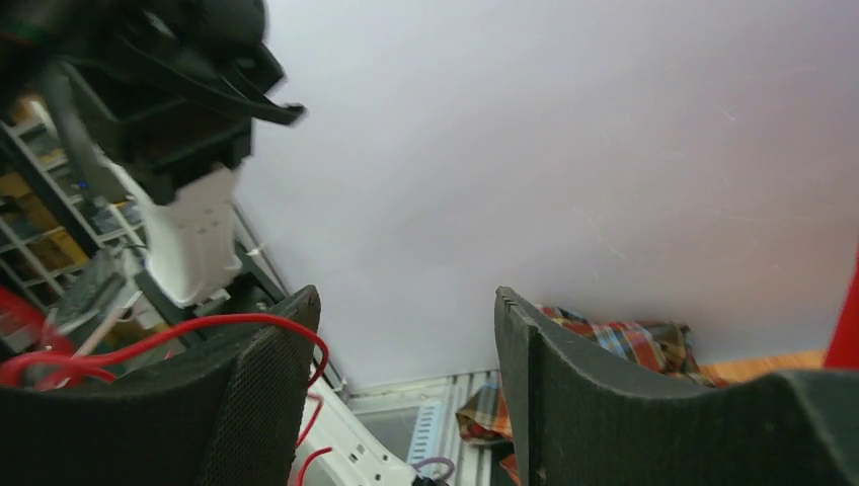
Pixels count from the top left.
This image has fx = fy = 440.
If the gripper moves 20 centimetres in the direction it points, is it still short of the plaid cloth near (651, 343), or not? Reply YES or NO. NO
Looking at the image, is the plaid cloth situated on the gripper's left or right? right
